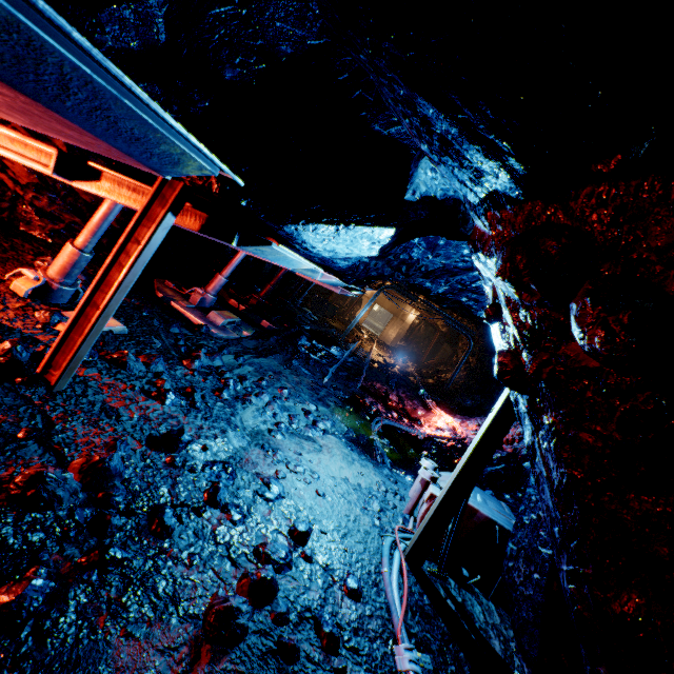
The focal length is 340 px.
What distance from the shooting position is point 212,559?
8.09ft

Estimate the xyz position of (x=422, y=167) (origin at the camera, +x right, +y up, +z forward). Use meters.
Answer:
(0.85, 1.67, 3.33)

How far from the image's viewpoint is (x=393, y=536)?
3.81 metres

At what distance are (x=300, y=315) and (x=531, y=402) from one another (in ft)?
37.5

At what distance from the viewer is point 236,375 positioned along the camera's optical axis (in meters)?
5.60

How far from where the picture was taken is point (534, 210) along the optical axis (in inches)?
53.4

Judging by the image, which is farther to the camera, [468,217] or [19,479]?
[468,217]

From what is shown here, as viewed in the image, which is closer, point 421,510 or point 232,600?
point 232,600

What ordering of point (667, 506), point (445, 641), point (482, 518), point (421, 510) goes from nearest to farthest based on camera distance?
1. point (667, 506)
2. point (445, 641)
3. point (482, 518)
4. point (421, 510)

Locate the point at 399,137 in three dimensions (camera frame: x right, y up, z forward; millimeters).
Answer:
(427, 1361, 2299)

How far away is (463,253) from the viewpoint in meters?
6.89

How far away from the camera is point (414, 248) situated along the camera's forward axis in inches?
284

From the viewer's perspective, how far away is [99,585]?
194 centimetres

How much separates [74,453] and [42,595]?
1.03 metres

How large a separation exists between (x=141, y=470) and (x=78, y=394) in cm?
92

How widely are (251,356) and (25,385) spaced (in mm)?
4088

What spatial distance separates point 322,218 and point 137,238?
143 centimetres

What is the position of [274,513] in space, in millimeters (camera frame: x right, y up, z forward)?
(-601, -1692, 3232)

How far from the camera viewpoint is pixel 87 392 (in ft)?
9.95

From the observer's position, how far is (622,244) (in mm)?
1095

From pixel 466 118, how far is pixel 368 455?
549 centimetres

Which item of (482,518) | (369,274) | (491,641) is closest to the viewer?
(491,641)

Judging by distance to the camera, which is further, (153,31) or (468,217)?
(468,217)
